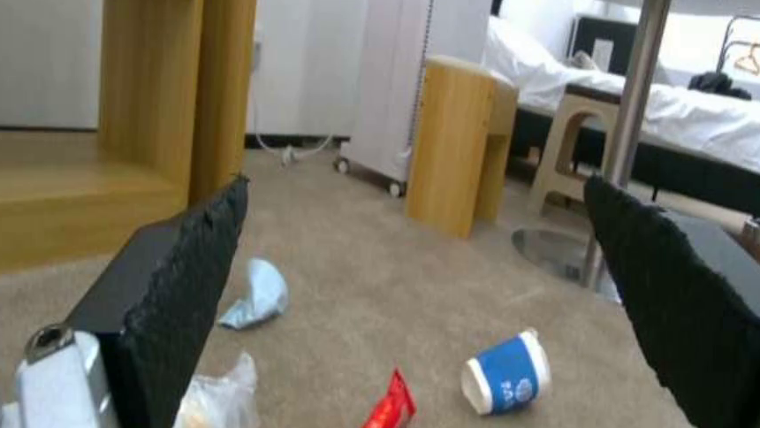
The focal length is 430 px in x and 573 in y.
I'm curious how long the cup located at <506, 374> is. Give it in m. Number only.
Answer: 0.135
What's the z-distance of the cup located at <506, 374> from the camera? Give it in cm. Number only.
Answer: 64.5
